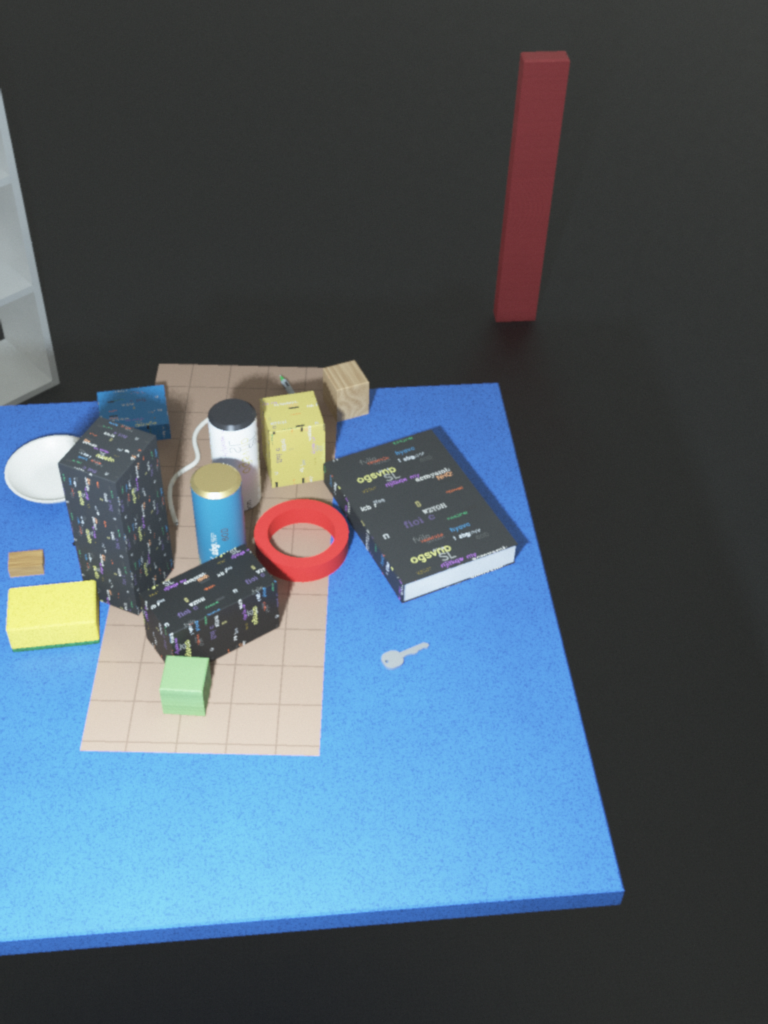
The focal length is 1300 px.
Figure out whether pixel column 668, row 985 or the can near column 237, row 444 is nearer the camera.
=> The can near column 237, row 444
Figure out whether the sponge near column 53, row 616 or pixel column 717, row 434 is nearer the camera.
=> The sponge near column 53, row 616
Figure out whether pixel column 287, row 441 or pixel column 551, row 566 is nearer the camera.
=> Pixel column 287, row 441
Figure out whether the book near column 418, row 515 or pixel column 287, row 105 is nearer the camera.
=> The book near column 418, row 515
